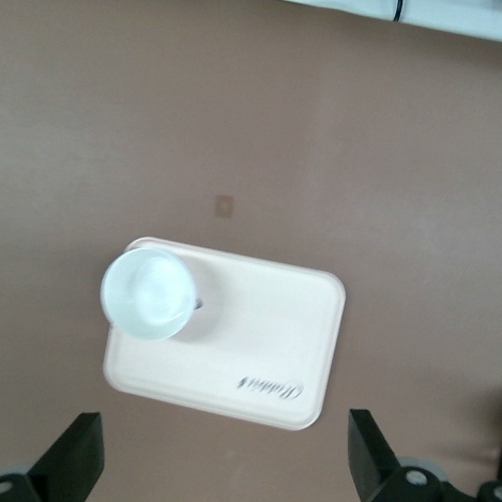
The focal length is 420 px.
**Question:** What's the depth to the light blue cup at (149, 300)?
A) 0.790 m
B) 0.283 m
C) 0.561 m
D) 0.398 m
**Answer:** C)

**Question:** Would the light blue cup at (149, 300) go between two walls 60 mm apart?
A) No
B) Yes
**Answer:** A)

